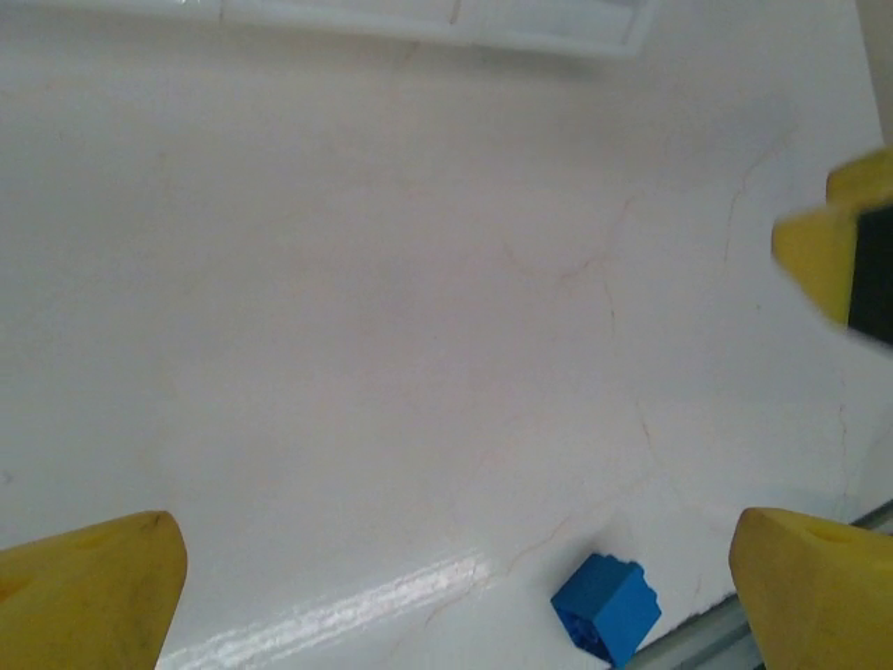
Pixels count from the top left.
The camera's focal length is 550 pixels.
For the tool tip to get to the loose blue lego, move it 3.0 inches to the right, 6.4 inches down and 4.4 inches forward.
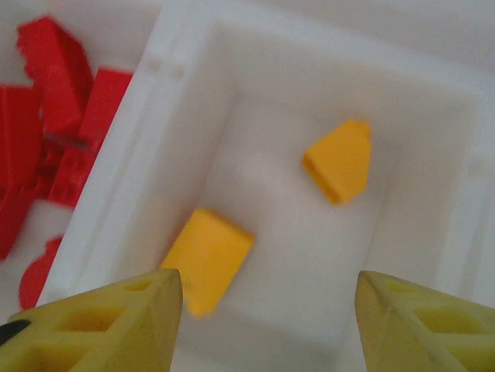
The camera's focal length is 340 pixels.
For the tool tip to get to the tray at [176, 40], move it 1.4 inches to the left, 2.3 inches up and 2.5 inches forward.
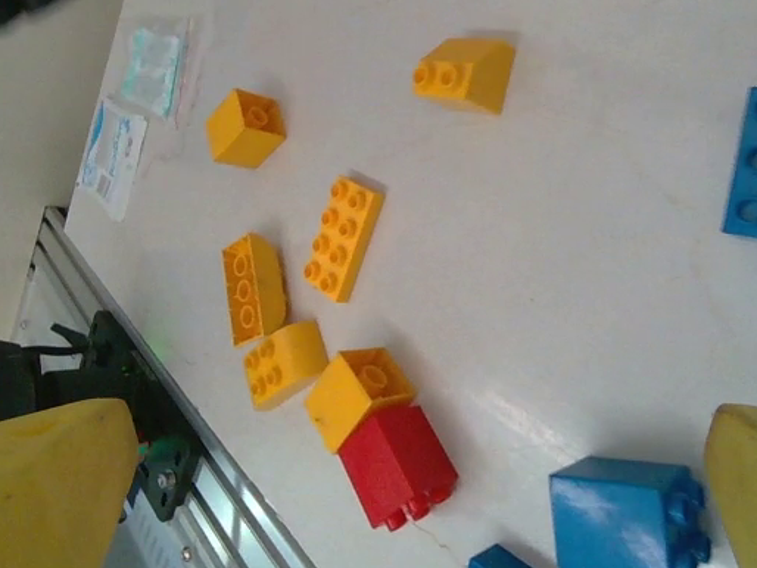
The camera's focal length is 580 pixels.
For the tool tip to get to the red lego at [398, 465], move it 0.3 inches to the left, 5.1 inches down and 4.1 inches forward.
